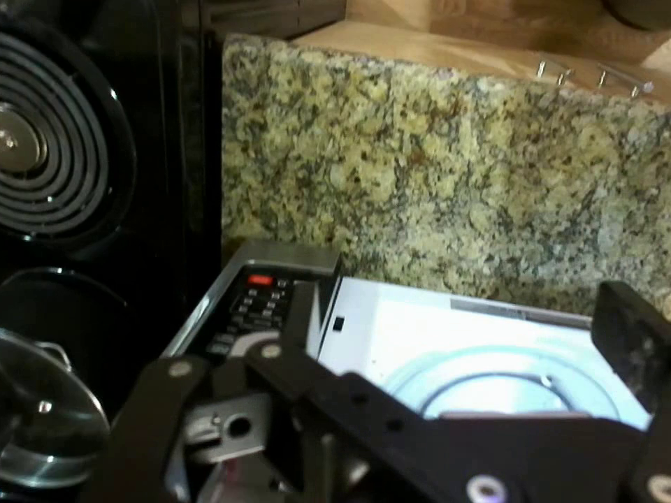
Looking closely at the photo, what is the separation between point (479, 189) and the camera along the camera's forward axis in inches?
19.65

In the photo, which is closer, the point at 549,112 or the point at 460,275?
the point at 549,112

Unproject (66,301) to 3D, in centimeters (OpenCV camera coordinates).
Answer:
(-26.3, 4.9, 51.9)

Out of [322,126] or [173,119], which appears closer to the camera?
[173,119]

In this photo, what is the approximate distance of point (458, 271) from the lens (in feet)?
1.787

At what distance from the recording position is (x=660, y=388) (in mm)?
123

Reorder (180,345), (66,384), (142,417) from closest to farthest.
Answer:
1. (142,417)
2. (180,345)
3. (66,384)

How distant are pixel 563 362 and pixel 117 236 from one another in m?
0.464

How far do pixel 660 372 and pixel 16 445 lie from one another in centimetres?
64.3

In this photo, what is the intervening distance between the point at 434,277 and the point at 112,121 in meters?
0.347

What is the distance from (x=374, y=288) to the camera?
528mm

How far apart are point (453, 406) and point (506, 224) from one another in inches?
8.11

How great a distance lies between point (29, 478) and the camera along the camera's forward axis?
559 mm

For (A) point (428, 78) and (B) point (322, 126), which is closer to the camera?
(A) point (428, 78)

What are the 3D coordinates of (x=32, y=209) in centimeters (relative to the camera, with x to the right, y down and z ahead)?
(-29.3, -4.0, 51.5)

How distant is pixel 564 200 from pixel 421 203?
0.139 m

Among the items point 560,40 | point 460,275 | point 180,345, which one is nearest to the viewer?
point 180,345

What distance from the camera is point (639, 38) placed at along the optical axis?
3.713 ft

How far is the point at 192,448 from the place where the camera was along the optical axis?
0.332 feet

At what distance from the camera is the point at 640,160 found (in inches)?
18.15

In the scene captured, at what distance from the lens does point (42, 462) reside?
0.569 meters

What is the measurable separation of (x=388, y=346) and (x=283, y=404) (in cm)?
44.2

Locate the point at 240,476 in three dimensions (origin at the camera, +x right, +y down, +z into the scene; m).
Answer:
(-0.057, 0.135, 0.312)
